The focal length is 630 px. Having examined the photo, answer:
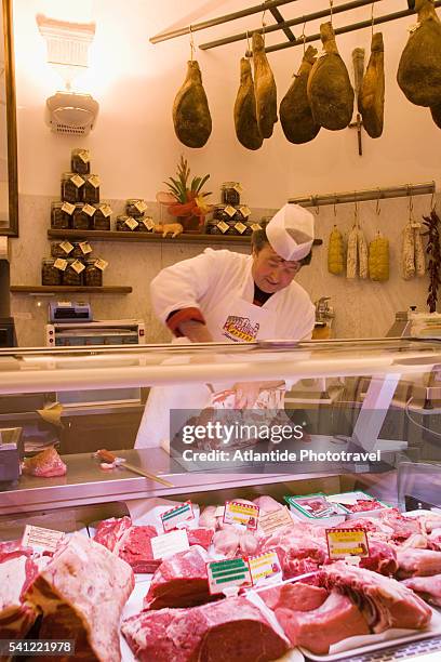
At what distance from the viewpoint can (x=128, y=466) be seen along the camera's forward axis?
1.62 m

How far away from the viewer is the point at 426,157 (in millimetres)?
5129

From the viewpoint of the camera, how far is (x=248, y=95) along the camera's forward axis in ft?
12.2

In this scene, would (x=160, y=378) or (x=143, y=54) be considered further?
(x=143, y=54)

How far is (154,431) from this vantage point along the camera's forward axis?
1.66 metres

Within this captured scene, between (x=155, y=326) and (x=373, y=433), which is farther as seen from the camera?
(x=155, y=326)

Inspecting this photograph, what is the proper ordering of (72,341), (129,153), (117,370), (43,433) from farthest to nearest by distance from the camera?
(129,153)
(72,341)
(43,433)
(117,370)

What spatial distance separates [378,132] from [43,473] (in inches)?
104

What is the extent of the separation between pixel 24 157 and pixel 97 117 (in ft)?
2.21

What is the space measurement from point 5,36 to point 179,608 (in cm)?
455

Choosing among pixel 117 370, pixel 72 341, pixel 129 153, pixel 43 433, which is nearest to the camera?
pixel 117 370

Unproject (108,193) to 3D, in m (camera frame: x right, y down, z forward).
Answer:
(-0.90, -1.11, 5.05)

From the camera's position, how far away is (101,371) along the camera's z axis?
1.19 m

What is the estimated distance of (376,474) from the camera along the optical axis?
170 centimetres

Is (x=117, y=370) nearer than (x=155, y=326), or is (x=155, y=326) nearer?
(x=117, y=370)

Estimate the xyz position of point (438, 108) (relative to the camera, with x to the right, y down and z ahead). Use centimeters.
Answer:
(109, -111, 313)

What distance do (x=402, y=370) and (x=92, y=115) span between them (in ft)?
12.7

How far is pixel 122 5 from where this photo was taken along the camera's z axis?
16.6ft

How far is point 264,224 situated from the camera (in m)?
3.12

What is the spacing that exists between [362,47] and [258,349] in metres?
4.79

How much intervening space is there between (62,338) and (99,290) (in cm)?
68

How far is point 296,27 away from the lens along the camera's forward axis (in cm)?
548

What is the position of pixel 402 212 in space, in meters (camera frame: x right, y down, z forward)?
(1.51, -0.98, 5.18)
